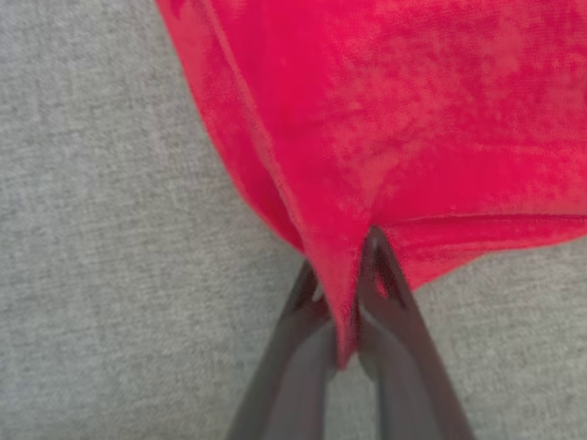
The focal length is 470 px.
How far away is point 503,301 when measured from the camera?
97 mm

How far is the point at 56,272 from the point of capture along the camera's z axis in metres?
0.105

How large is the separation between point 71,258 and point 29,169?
0.022 metres

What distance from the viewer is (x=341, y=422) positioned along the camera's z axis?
0.101 metres

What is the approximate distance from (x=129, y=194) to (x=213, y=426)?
5.4 centimetres

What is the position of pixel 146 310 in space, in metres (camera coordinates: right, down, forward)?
(-0.032, 0.020, 0.104)

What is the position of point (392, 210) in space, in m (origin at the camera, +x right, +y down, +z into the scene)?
(0.021, -0.002, 0.096)

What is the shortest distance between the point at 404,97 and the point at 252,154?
3.5 centimetres

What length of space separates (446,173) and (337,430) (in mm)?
61

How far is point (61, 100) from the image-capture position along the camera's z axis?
104 millimetres

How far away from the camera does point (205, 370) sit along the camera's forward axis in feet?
0.339

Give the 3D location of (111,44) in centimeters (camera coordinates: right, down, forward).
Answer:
(-3.9, -3.8, 10.3)

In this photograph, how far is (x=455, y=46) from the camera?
96 mm

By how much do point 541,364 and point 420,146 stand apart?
5.5cm

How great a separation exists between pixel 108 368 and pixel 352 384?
5.4 centimetres

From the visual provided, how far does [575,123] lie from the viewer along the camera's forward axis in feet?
0.309

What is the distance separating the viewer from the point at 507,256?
0.316ft

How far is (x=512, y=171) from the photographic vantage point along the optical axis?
95 millimetres
